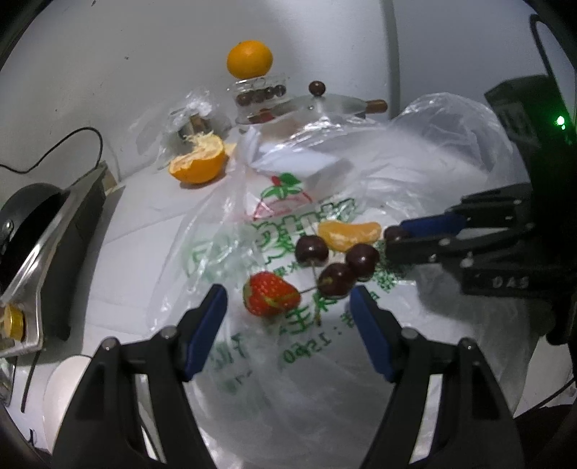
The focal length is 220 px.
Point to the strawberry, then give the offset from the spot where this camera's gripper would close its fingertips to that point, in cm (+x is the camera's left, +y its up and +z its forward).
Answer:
(271,298), offset (1.0, -0.8, 0.9)

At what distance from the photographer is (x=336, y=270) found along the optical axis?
5.90 inches

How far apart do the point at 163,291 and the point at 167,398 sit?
0.109 m

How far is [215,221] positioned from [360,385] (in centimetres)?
15.0

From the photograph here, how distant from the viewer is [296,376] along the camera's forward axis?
124mm

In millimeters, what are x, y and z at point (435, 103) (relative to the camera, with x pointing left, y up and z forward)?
(-119, 104, 125)

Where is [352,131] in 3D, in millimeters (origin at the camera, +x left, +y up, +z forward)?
(-51, 79, 154)

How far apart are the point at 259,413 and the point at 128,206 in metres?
0.396

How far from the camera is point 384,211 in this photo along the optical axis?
215 mm

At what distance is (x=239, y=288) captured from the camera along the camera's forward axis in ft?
0.558

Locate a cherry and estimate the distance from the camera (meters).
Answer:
[335,279], 0.148 meters

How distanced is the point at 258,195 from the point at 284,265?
0.213 ft

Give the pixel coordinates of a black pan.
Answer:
(36,224)

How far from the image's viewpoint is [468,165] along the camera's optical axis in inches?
6.11

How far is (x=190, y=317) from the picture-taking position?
84mm

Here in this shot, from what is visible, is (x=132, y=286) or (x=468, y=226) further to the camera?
(x=132, y=286)

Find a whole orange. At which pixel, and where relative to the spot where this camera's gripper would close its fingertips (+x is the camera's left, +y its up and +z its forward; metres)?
(249, 60), offset (0.072, 0.365, 0.192)

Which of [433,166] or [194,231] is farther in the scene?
[433,166]

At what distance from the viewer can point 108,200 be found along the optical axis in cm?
37.9

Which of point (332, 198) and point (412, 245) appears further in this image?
point (332, 198)

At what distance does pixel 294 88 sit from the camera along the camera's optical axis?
54.0cm

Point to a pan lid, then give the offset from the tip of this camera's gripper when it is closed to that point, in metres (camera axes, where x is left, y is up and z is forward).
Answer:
[332, 105], offset (-0.077, 0.254, 0.198)

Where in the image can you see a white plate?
(65, 382)
